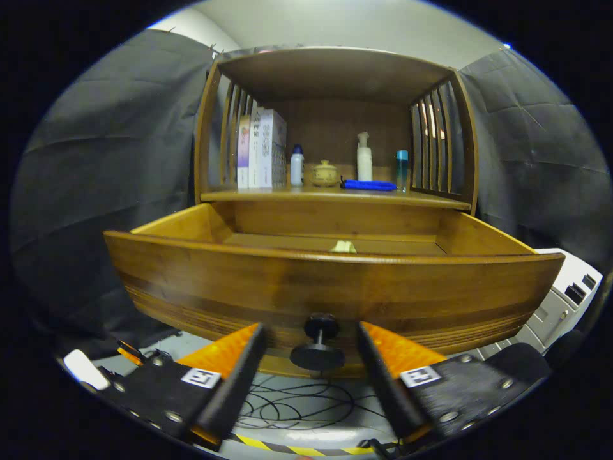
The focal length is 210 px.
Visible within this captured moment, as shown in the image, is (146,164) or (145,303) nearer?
(145,303)

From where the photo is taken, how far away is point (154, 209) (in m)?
0.77

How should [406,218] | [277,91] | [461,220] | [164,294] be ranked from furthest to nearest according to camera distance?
[277,91], [406,218], [461,220], [164,294]

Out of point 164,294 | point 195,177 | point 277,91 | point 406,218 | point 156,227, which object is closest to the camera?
point 164,294

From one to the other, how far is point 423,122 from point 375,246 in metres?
0.46

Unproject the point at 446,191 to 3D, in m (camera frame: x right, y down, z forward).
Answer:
(0.328, -0.107, 0.405)

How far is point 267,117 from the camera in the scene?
0.46 metres

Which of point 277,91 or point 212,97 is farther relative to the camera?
point 277,91

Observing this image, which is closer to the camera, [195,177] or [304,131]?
[195,177]

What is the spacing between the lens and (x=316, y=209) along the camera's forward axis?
0.45m

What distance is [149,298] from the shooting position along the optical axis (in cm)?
18.6

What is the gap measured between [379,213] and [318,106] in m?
0.48

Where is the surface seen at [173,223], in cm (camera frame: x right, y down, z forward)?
(-20.6, -1.4, 27.8)

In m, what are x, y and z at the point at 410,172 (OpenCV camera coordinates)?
(0.342, -0.223, 0.610)

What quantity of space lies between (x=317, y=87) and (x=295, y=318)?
2.179ft

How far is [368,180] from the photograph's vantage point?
0.56 metres

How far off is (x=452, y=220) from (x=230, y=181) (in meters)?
0.52

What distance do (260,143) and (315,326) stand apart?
0.50m

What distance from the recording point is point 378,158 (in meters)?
0.62

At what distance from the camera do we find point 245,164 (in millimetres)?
508

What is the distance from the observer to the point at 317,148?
63.5cm

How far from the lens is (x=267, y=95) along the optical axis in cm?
53.9

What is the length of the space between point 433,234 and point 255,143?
0.51 metres
